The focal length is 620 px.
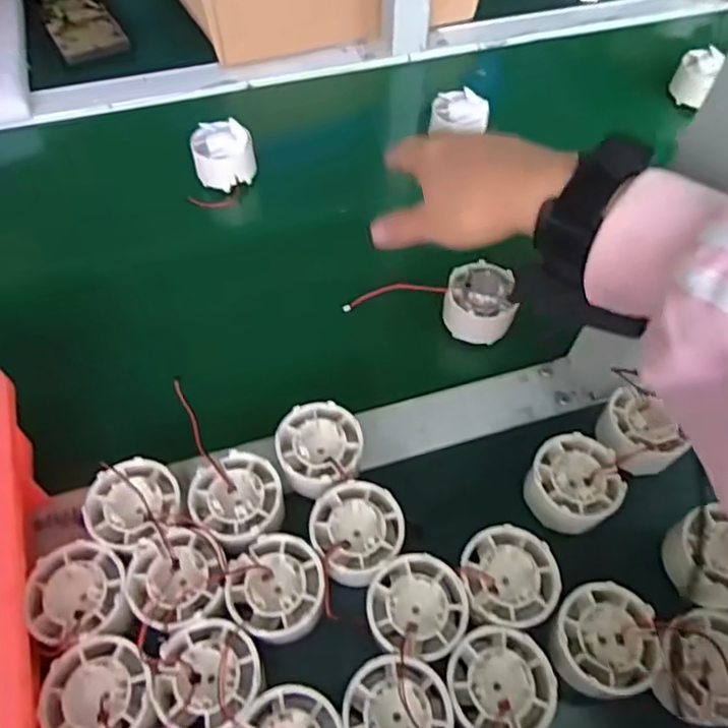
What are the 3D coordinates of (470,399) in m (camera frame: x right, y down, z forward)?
(0.075, 0.025, 0.439)

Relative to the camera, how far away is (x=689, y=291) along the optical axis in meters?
0.23

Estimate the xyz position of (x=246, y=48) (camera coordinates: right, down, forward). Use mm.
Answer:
(-123, -330, 650)

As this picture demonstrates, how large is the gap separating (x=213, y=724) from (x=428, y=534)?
0.505ft

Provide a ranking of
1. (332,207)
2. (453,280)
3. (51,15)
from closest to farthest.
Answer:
(453,280) → (332,207) → (51,15)

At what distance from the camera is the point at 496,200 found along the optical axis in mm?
302

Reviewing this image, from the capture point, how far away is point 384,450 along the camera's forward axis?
1.339 ft

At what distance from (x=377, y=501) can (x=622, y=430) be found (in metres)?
0.16

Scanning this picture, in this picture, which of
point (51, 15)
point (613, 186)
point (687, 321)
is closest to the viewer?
point (687, 321)

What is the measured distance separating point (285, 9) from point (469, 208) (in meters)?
0.47

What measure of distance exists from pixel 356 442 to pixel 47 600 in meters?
0.19

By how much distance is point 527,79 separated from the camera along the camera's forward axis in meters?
0.81

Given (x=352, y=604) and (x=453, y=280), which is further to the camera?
(x=453, y=280)

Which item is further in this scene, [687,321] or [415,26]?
[415,26]

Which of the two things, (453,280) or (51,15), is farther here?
(51,15)

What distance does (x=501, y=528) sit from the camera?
346 millimetres

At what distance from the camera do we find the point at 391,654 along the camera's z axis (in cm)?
31.4

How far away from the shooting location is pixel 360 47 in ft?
2.24

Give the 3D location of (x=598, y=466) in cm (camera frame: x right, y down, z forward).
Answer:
(14.1, 6.1, 37.4)

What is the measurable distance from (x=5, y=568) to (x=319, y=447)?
17.6 centimetres

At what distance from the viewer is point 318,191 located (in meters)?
0.62

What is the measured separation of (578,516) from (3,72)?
0.65m

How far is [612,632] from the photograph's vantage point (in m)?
0.33
